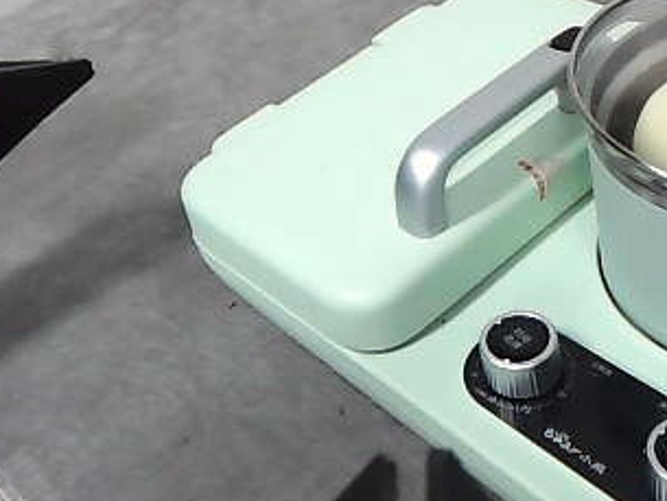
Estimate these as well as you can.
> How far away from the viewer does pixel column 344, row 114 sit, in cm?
around 52.0 centimetres
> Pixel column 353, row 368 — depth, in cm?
around 45.0 centimetres
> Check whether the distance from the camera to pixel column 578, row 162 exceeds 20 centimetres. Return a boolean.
true
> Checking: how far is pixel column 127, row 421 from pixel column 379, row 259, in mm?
around 174 millimetres
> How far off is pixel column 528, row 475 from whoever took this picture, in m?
around 0.376 metres
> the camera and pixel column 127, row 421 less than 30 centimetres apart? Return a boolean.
false
